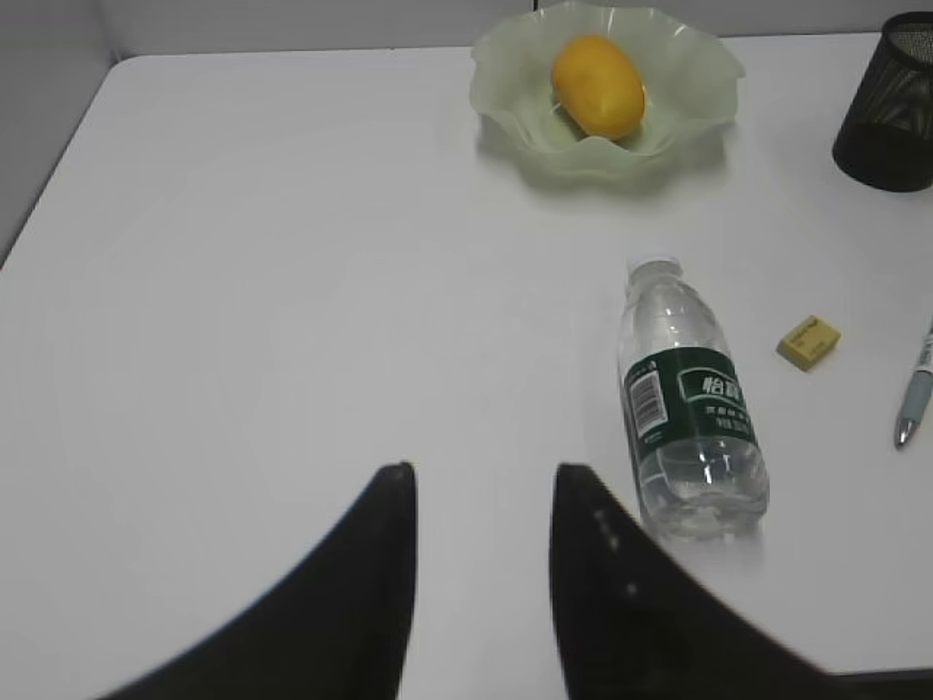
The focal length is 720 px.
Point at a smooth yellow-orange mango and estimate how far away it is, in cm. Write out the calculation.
Location: (594, 79)
Endpoints: (568, 113), (631, 61)
Size in the image = sqrt((631 - 568)**2 + (113 - 61)**2) = 82 px
Actual size ~ 6.2 cm
Depth = focal length * actual size / size in the image = 720 * 6.2 / 82 = 54.4 cm
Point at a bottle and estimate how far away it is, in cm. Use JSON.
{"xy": [701, 477], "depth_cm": 33.9}
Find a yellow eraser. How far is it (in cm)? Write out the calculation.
Location: (805, 346)
Endpoints: (788, 360), (829, 324)
Size in the image = sqrt((829 - 788)**2 + (360 - 324)**2) = 55 px
Actual size ~ 3.5 cm
Depth = focal length * actual size / size in the image = 720 * 3.5 / 55 = 45.8 cm
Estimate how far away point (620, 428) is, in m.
0.410
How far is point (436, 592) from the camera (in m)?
0.350
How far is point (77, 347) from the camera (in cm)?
45.2
